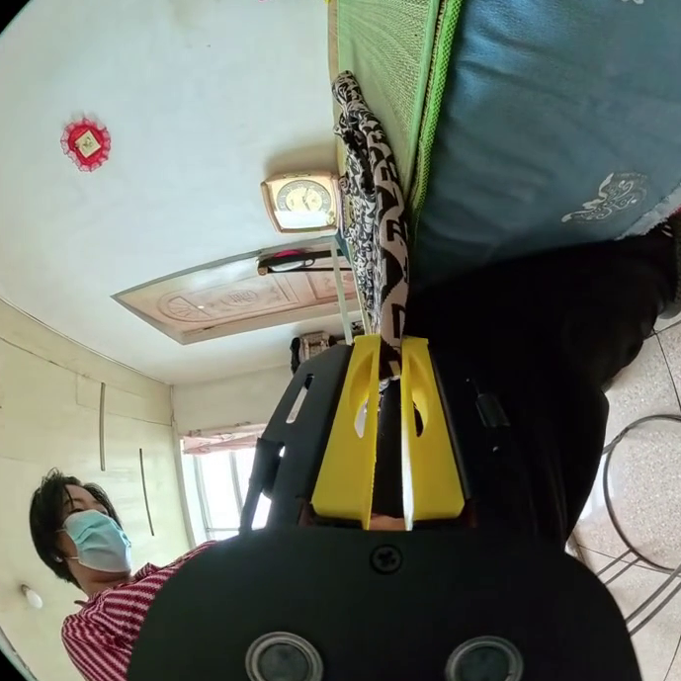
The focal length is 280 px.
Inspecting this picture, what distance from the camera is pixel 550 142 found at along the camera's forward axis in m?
0.113

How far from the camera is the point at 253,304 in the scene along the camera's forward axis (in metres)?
2.309

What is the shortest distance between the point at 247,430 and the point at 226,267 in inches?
83.68

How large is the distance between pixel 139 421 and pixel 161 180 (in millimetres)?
2882

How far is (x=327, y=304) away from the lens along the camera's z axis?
8.373 ft

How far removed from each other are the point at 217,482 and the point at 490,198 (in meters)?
4.103

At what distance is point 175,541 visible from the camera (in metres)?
2.583

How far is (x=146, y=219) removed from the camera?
1.197 m

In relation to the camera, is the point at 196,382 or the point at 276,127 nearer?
the point at 276,127

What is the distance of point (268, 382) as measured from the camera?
3.386 metres

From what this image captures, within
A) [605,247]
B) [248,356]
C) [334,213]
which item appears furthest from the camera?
[248,356]

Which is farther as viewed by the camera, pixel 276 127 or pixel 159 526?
pixel 159 526

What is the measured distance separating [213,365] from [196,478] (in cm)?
165.1

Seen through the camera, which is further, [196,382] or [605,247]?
[196,382]

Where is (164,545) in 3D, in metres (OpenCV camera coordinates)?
(-2.201, 2.354, 2.389)

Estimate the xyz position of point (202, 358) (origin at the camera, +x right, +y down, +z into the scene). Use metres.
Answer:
(-1.570, 0.187, 2.945)

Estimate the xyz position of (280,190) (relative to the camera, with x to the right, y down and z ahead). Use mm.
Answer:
(-298, -697, 1186)

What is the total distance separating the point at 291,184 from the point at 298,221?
25.7 centimetres

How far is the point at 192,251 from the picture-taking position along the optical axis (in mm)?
1522

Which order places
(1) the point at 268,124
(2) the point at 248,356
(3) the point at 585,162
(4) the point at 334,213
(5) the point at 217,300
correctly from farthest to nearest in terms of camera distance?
(2) the point at 248,356
(5) the point at 217,300
(4) the point at 334,213
(1) the point at 268,124
(3) the point at 585,162

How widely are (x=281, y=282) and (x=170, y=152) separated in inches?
48.48

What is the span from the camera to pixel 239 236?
1.503 m

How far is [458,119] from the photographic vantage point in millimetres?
121
